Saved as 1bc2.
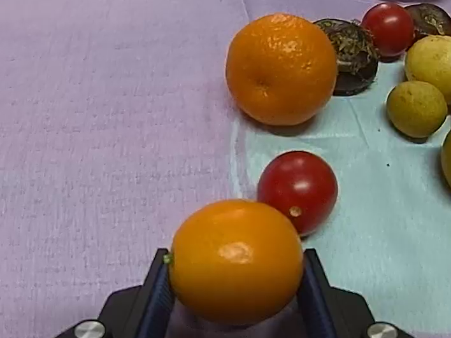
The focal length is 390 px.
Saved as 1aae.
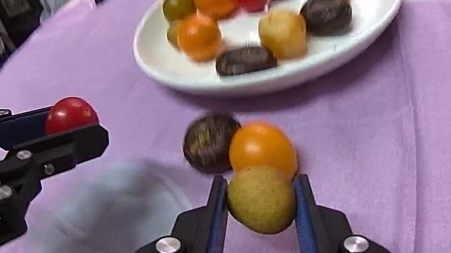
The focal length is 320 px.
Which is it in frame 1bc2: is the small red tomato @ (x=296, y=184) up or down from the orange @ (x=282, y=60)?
Down.
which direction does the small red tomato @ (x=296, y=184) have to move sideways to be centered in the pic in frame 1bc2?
Left.
